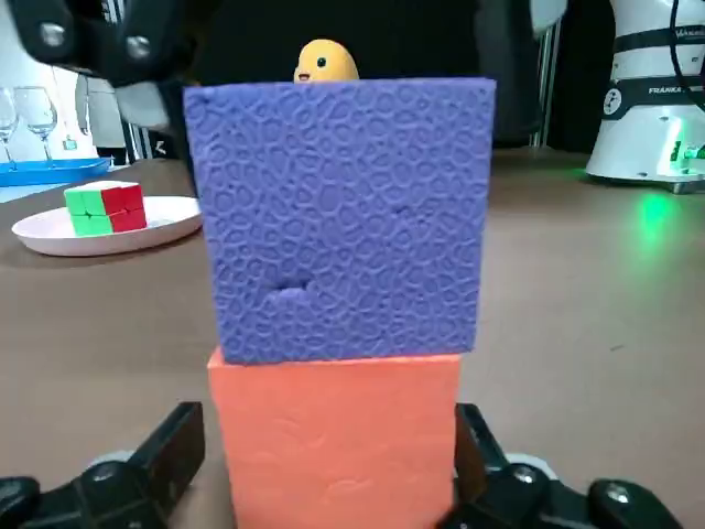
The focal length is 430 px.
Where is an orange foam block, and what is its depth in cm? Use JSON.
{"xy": [336, 441], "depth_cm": 10.9}
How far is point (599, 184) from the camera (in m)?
0.677
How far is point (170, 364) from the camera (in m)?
0.218
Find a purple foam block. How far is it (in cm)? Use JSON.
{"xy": [347, 215], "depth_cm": 8.9}
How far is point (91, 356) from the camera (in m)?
0.227
